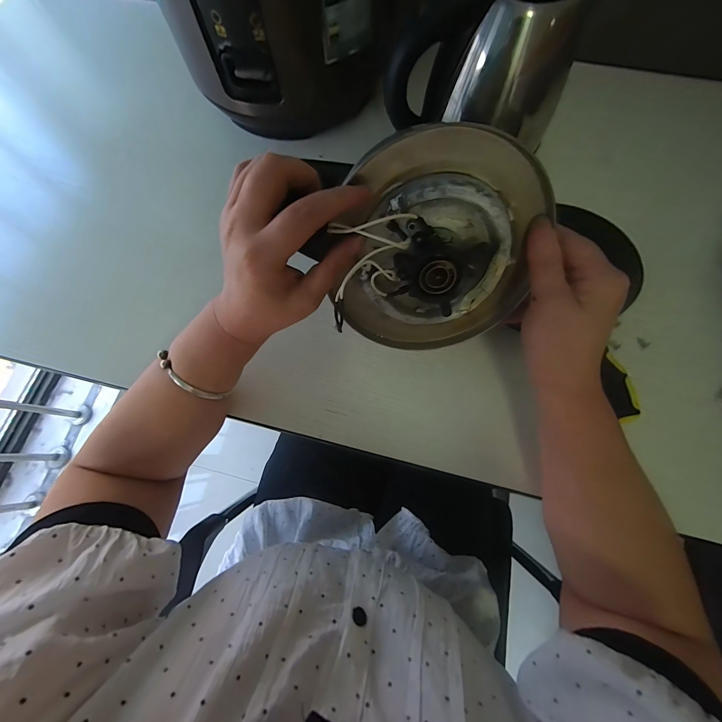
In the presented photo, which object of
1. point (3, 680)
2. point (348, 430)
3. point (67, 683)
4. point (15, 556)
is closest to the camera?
point (3, 680)

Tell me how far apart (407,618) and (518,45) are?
0.49 meters

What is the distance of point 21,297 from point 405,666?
0.82 metres

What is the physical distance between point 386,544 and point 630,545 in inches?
11.78

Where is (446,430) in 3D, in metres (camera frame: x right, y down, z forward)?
(0.084, 0.068, 0.302)

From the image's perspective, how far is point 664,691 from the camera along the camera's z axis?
167 mm

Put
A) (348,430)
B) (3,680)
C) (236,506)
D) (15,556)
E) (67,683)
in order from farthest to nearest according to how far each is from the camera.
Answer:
(236,506), (348,430), (15,556), (67,683), (3,680)

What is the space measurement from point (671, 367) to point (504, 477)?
20.8 cm

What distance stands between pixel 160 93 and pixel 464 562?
3.752ft

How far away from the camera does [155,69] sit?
68.4cm

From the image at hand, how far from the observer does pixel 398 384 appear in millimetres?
313

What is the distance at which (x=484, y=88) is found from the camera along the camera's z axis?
30.5 cm

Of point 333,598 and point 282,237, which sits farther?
point 333,598

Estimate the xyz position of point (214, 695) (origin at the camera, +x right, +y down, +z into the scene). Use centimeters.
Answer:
(-7.5, 17.0, 15.6)

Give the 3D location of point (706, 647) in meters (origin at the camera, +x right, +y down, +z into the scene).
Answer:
(0.235, 0.195, 0.208)

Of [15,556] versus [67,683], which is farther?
[15,556]

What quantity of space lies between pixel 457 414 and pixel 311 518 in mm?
284

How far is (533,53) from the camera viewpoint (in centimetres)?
28.3

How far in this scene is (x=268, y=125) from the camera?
39.3 centimetres

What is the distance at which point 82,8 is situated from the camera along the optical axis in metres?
0.57

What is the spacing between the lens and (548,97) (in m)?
0.31

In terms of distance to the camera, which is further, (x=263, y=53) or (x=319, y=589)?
(x=263, y=53)

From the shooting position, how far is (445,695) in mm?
180
